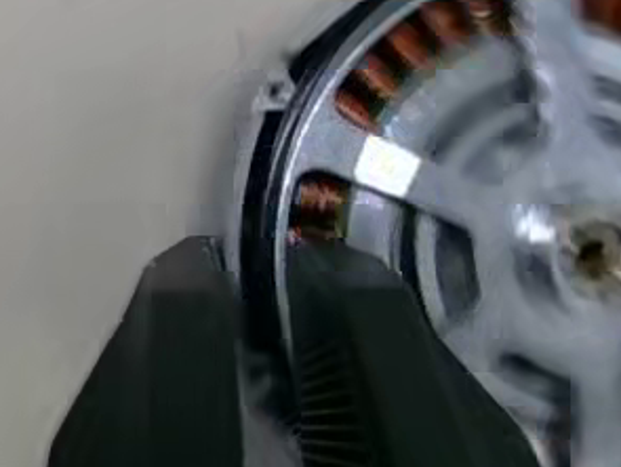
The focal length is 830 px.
How long would a straight line from the spoked rotor @ column 544, row 232 to the surface at column 201, row 339 be in inches? A rough figure will do.
Answer:
Roughly 2 inches
From the camera's point of view, is the surface at column 422, row 17 more than 2 inches away?
Answer:
Yes
What's farther from the viewpoint: the surface at column 367, row 36 or the surface at column 201, row 339?
Answer:
The surface at column 367, row 36
Tell me the distance between the camera and the spoked rotor @ column 544, row 232. Answer in inches. A rough figure will do.
Answer:
Roughly 4 inches
Could you estimate how far the surface at column 62, row 45 is from the camera in inches? A rough figure will do.
Answer:
Roughly 5 inches
